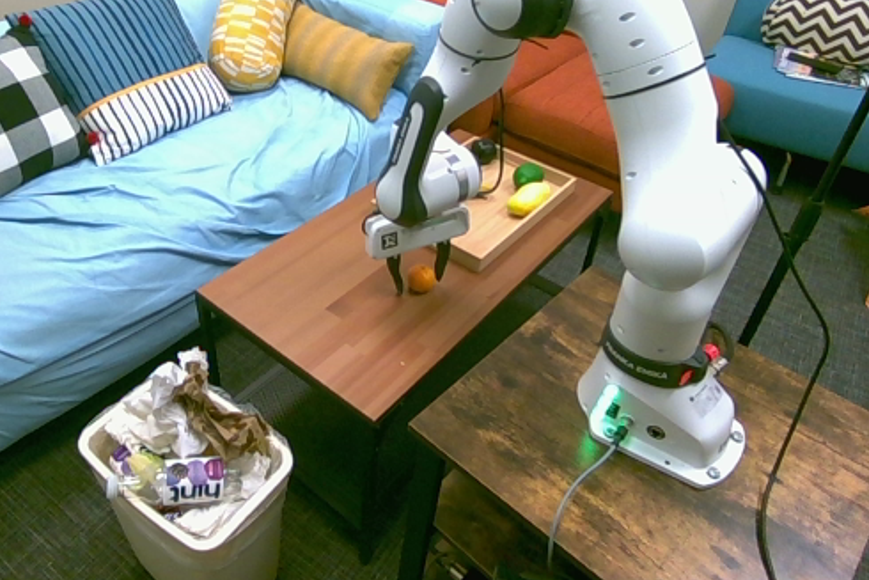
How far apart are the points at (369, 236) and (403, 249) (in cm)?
7.2
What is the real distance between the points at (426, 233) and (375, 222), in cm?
10.2
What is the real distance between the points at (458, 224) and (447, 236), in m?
0.03
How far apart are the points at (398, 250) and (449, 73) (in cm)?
40.3
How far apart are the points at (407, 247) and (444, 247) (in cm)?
8.4
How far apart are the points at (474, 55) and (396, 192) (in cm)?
24.3
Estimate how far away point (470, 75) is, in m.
0.96
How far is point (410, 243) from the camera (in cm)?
127.9
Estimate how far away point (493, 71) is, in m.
0.96
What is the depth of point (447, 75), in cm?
97.7
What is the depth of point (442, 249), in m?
1.32
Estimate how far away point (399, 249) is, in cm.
127.6
